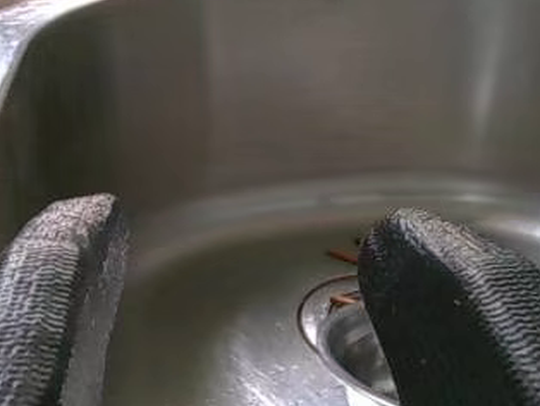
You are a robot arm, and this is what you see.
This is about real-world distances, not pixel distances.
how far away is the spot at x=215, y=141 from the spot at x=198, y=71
56 millimetres.

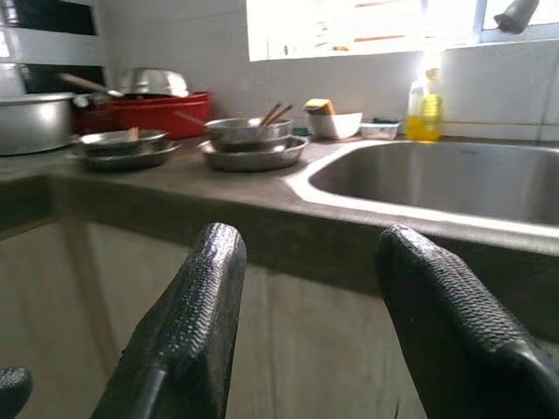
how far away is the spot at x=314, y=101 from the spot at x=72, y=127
602 millimetres.

